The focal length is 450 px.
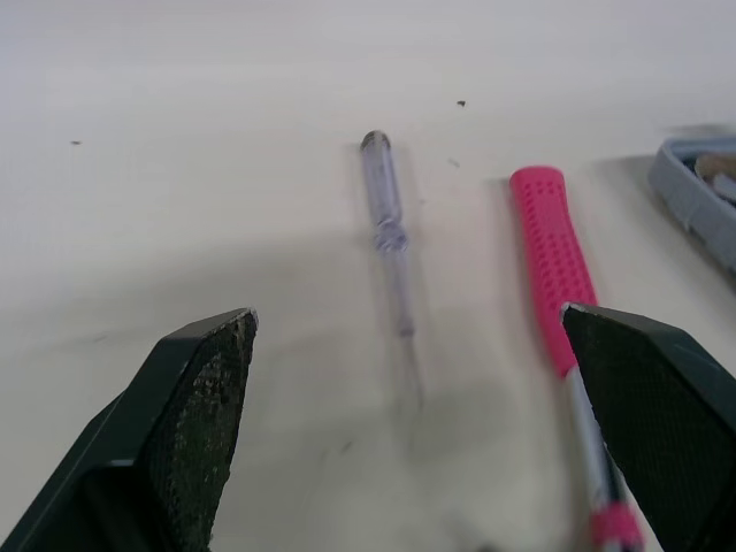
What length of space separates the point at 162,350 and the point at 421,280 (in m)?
0.112

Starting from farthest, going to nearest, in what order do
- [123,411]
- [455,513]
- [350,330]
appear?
[350,330], [455,513], [123,411]

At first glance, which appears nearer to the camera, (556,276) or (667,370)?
(667,370)

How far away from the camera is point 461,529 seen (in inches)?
4.63

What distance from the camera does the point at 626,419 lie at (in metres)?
0.079

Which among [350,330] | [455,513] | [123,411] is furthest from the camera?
[350,330]

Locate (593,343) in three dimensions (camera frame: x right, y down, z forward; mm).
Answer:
(45, 13, 91)

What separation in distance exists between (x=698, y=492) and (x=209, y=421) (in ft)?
0.240

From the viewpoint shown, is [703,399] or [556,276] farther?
[556,276]

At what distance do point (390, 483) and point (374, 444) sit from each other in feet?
0.037

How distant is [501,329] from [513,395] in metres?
0.025

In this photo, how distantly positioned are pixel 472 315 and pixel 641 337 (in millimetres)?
88

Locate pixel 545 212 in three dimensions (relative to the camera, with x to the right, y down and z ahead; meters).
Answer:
(0.070, -0.027, 0.181)

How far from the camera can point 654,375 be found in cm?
7.1

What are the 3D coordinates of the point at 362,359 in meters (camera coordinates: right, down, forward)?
(-0.003, 0.025, 0.146)

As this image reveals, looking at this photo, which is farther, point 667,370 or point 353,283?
point 353,283

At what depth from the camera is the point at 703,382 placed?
6.4cm

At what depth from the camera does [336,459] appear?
0.404 feet

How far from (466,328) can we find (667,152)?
0.133 meters

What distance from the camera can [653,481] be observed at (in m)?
0.072

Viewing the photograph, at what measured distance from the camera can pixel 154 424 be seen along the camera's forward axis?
0.059m

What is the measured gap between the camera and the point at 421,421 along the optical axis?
13.5 cm

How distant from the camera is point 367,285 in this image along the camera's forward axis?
16.5cm
